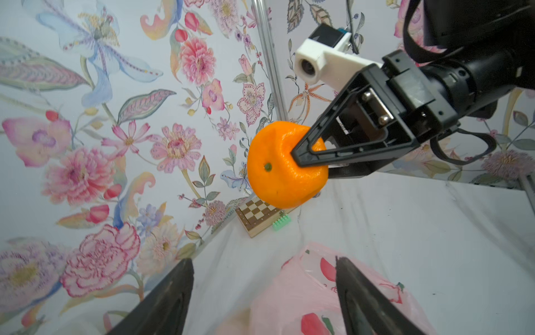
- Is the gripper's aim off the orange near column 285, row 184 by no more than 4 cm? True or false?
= True.
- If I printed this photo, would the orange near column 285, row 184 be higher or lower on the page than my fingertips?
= Higher.
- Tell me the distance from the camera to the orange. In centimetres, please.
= 15.0
